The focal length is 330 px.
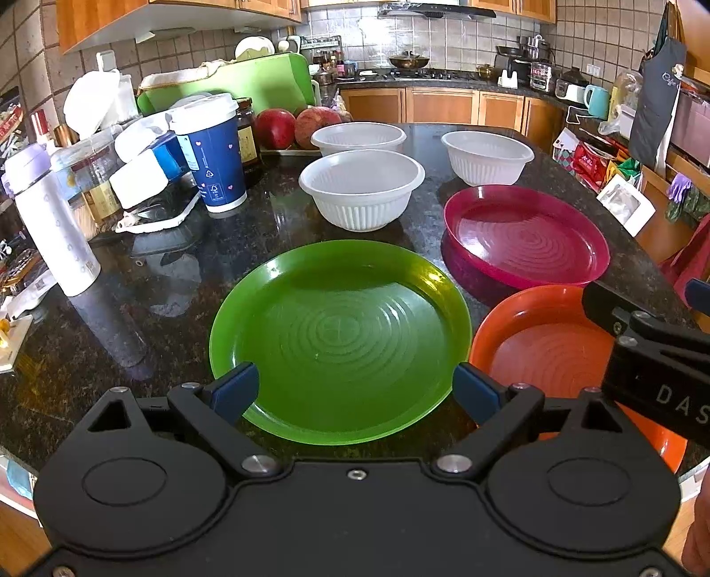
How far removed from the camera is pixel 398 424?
0.177 meters

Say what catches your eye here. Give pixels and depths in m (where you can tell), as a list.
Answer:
- green cutting board [249, 87]: 0.588 m
- white lid [203, 112]: 0.316 m
- dark jar [247, 133]: 0.419 m
- lilac cap [27, 167]
- green plate [340, 341]: 0.237 m
- granite countertop [187, 284]: 0.305 m

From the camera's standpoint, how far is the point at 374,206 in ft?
0.979

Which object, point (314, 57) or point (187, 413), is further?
point (314, 57)

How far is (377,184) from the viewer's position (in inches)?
14.77

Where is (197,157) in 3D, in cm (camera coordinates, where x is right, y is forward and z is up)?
(-19.6, 34.7, 16.3)

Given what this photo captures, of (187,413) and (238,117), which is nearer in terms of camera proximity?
(187,413)

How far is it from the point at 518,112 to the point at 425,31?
1.112 meters

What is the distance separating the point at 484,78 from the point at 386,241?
293.4cm

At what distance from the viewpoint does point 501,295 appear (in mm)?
268

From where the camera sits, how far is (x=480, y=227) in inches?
13.35

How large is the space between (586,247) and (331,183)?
0.981 feet

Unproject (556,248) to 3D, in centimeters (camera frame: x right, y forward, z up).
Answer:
(21.2, 30.8, 4.5)

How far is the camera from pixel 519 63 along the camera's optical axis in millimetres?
2070

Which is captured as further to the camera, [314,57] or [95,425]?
[314,57]

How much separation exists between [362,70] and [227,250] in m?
2.893

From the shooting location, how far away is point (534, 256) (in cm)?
30.0

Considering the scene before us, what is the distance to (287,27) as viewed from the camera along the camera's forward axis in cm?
208.4
